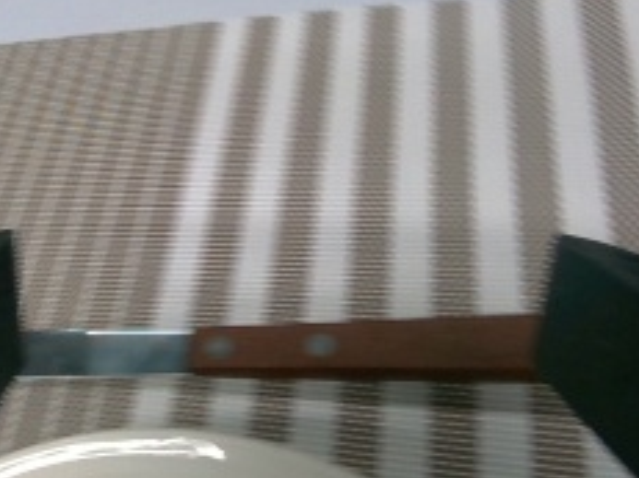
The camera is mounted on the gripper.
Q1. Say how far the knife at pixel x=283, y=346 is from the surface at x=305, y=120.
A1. 0.080 metres

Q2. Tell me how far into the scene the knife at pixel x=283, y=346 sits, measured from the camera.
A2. 0.169 metres

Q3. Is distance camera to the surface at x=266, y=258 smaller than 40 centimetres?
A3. Yes

